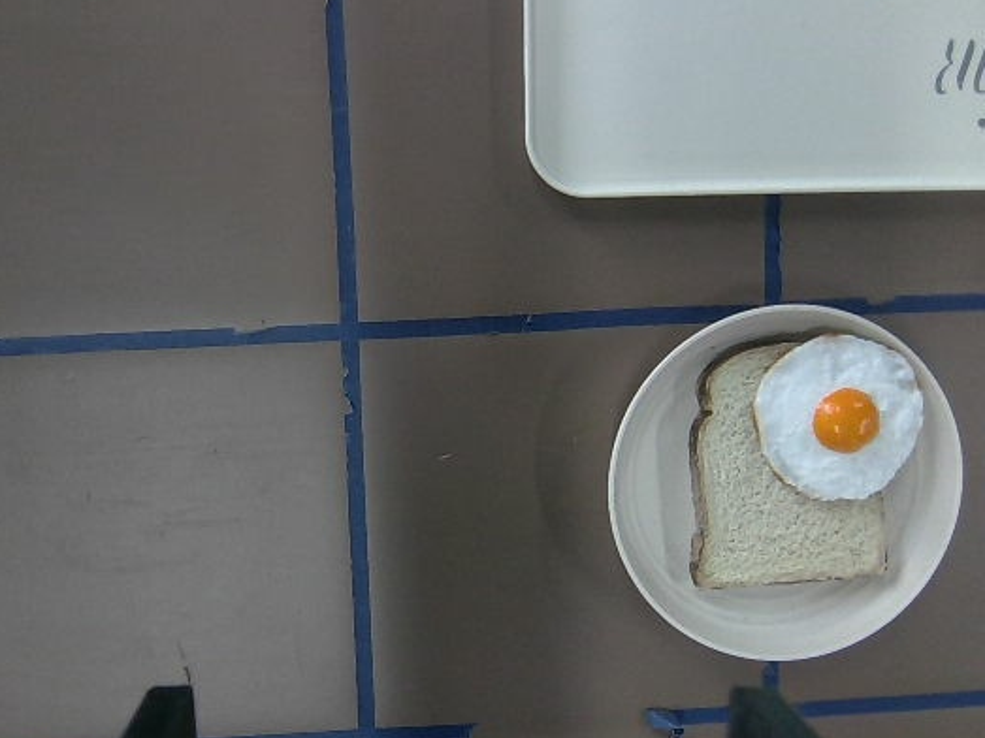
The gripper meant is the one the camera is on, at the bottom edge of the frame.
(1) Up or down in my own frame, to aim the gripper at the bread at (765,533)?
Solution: Down.
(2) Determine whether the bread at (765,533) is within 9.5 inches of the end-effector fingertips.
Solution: No.
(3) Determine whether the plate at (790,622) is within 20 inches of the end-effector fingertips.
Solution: Yes.
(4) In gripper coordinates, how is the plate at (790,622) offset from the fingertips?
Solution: Right 8.5 inches; down 4.4 inches; forward 13.1 inches.
